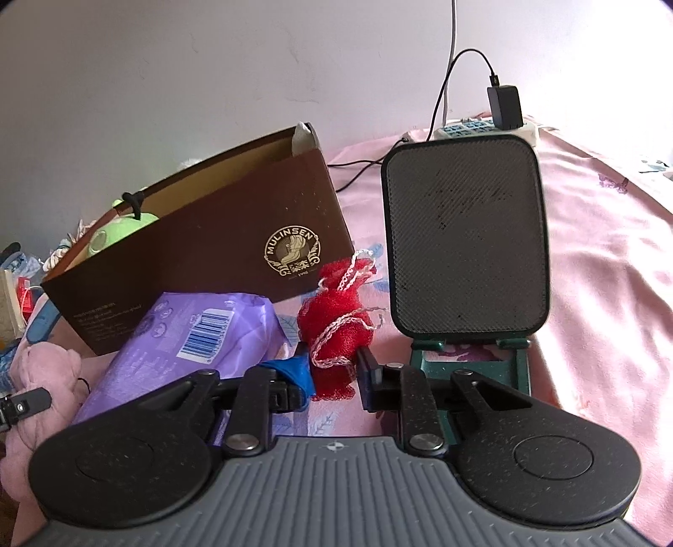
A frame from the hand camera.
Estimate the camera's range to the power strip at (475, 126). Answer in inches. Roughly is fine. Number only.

17

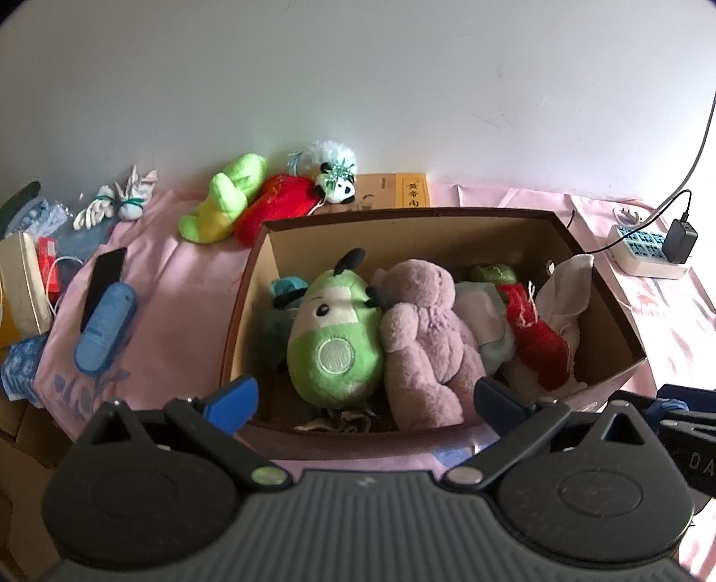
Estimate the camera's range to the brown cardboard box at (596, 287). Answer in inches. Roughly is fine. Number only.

10

